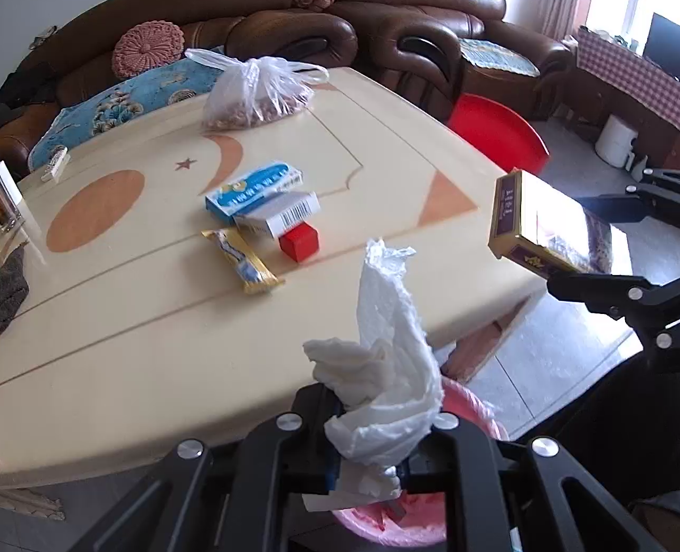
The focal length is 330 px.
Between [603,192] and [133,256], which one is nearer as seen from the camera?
[133,256]

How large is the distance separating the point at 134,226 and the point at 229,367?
0.863 ft

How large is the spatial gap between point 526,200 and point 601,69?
2319mm

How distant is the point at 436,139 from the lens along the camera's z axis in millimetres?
504

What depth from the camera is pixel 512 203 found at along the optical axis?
144 millimetres

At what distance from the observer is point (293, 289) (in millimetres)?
308

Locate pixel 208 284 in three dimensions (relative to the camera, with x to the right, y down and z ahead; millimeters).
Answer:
(-135, 8, 314)

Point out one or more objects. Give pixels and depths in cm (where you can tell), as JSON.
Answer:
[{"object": "gold snack wrapper", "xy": [244, 262], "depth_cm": 29.7}, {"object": "crumpled white paper tissue", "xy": [389, 364], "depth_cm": 7.3}, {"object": "pink-lined bin", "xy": [399, 517]}]

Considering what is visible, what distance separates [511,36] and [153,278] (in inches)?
92.49

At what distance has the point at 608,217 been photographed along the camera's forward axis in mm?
149

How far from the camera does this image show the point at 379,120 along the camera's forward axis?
544 mm

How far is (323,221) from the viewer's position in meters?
0.368

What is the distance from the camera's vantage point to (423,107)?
1.429 meters

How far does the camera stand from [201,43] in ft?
3.829

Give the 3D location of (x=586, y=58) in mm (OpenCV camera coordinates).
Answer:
(1592, -1481, 1317)

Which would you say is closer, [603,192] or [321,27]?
[321,27]

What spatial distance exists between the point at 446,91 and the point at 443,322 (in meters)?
1.516

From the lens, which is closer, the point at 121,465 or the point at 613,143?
the point at 121,465
